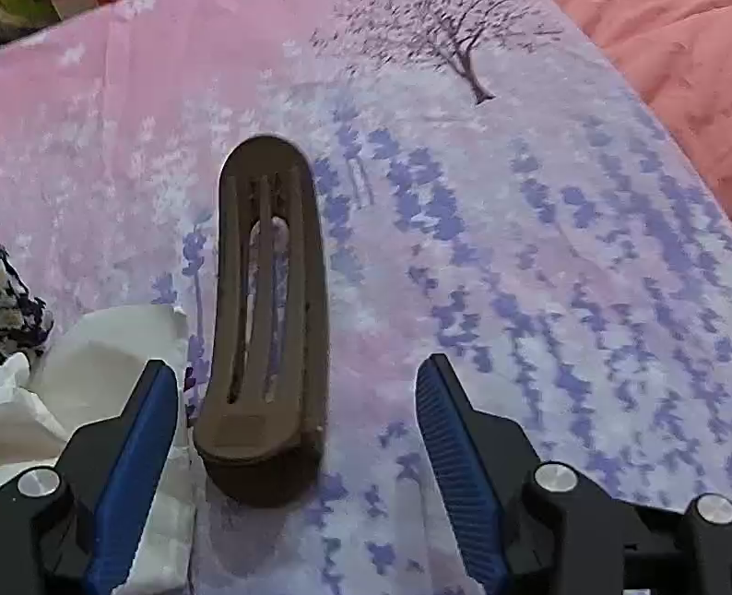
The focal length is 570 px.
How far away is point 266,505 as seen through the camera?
128 millimetres

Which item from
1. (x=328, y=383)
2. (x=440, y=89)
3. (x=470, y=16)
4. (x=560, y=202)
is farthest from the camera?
(x=470, y=16)

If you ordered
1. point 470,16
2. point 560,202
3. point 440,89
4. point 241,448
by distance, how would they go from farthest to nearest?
point 470,16 → point 440,89 → point 560,202 → point 241,448

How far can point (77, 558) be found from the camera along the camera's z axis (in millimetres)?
63

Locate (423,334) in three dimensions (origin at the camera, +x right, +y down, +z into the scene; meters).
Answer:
(0.015, 0.010, 0.148)

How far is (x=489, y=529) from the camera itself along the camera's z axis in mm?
75

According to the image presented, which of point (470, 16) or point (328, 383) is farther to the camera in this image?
point (470, 16)

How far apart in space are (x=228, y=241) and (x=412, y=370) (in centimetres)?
6.3

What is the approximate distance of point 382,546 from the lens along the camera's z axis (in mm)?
120

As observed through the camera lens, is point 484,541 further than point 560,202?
No

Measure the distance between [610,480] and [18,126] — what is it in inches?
11.20

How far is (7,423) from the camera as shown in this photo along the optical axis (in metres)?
0.108

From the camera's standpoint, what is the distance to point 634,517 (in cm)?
7.5

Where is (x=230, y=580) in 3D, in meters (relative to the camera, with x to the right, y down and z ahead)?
(-0.029, 0.067, 0.119)

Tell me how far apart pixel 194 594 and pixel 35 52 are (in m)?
0.319

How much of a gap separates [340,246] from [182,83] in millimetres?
124

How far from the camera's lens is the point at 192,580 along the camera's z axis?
11.9cm

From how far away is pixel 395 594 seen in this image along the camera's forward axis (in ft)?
0.373

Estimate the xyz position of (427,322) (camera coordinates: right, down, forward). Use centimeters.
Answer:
(1.6, 0.7, 15.0)

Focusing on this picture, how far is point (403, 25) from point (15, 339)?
0.199m

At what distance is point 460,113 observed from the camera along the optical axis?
0.193 m

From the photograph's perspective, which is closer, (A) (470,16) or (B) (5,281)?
(B) (5,281)

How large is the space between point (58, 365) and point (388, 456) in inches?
3.67
